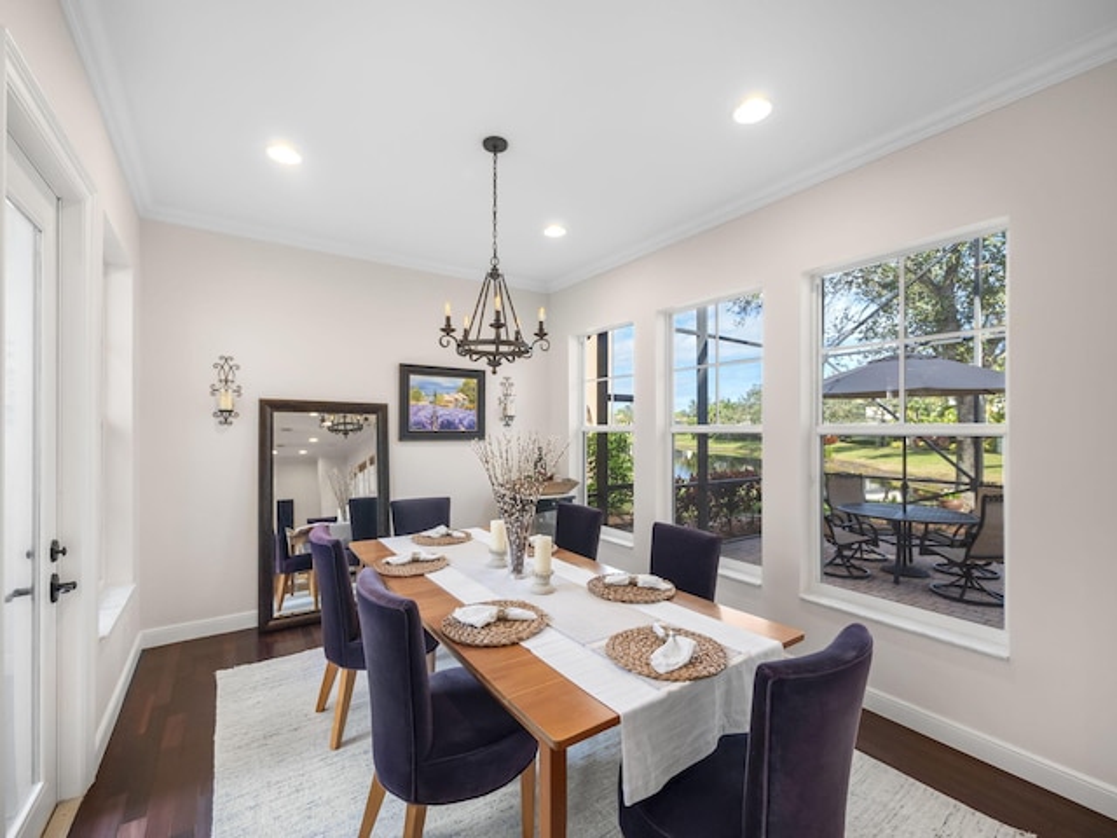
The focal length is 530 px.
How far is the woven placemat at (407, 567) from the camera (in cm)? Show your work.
Endpoints: (375, 568), (448, 564)
Physical size ≈ 36.9 cm
Apparent size = sqrt((448 - 375)^2 + (568 - 564)^2) = 73 px
Distance = focal length * physical size / apparent size = 530 * 36.9 / 73 = 267.9 cm
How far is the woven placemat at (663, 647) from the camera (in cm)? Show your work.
Endpoints: (606, 642), (727, 666)
Physical size ≈ 38.4 cm
Apparent size = sqrt((727 - 606)^2 + (666 - 642)^2) = 123 px
Distance = focal length * physical size / apparent size = 530 * 38.4 / 123 = 165.5 cm
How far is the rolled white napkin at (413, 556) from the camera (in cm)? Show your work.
Endpoints: (384, 562), (440, 554)
Physical size ≈ 29.4 cm
Apparent size = sqrt((440 - 384)^2 + (562 - 554)^2) = 57 px
Distance = focal length * physical size / apparent size = 530 * 29.4 / 57 = 273.4 cm
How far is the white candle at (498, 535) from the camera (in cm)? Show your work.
Endpoints: (498, 518), (498, 553)
Physical size ≈ 18.1 cm
Apparent size = 553 - 518 = 35 px
Distance = focal length * physical size / apparent size = 530 * 18.1 / 35 = 274.1 cm
